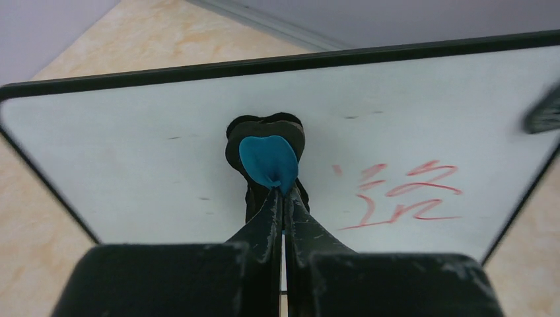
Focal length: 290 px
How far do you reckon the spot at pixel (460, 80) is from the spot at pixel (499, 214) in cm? 12.1 centimeters
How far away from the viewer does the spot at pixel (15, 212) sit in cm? 32.3 centimeters
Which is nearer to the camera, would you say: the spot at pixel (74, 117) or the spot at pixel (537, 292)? the spot at pixel (74, 117)
